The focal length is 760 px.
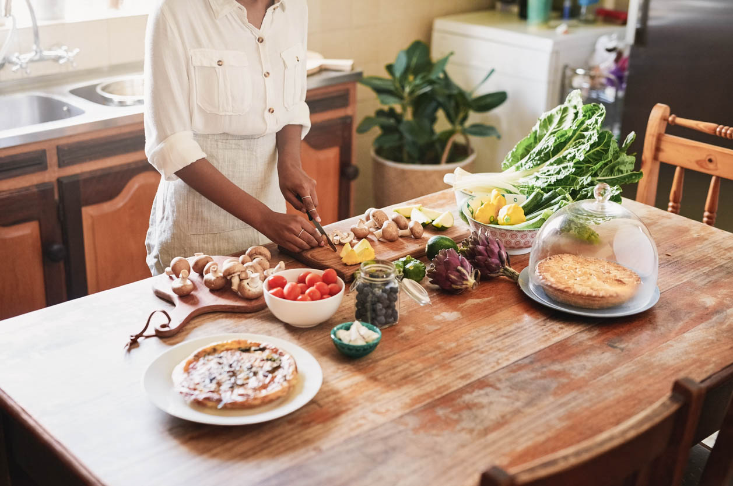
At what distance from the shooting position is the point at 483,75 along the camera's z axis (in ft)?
12.0

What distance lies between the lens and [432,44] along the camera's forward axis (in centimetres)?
385

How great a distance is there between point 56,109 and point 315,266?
151cm

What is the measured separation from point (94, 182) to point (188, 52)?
912 mm

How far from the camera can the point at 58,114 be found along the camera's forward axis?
8.74 ft

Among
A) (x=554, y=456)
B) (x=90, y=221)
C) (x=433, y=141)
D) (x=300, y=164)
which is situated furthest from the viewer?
(x=433, y=141)

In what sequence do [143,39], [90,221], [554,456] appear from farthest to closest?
[143,39]
[90,221]
[554,456]

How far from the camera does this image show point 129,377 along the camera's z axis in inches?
48.9

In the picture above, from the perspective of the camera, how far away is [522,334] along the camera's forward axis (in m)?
1.42

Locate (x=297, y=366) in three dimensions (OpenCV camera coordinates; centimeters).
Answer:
(-11, 20, 125)

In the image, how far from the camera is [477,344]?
4.50 ft

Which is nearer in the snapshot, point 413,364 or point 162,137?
point 413,364

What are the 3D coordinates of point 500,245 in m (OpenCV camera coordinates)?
(0.29, 0.01, 1.62)

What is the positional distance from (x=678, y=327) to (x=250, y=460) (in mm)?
862

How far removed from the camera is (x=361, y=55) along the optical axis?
3.71m

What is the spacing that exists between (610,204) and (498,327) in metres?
0.39

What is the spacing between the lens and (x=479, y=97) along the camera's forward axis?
346 centimetres

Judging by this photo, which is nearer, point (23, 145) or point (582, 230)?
point (582, 230)

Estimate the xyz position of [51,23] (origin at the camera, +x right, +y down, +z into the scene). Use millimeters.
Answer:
(-1162, -812, 2803)

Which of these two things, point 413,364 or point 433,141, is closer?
point 413,364

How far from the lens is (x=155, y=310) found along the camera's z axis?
4.75 ft

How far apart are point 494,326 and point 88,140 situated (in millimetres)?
1542

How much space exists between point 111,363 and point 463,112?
2.51 m
